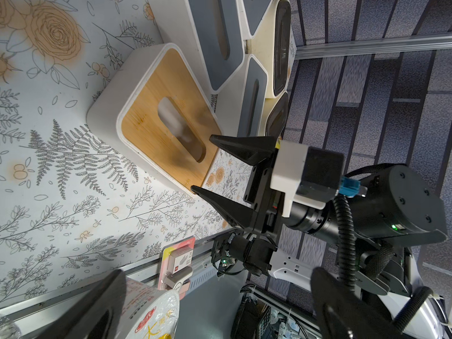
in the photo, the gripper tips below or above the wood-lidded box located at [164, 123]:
below
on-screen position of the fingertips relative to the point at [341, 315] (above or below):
above
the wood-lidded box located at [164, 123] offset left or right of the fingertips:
left: 63 mm
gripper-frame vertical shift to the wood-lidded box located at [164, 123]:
up: 29 mm
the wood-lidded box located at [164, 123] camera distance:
234 mm
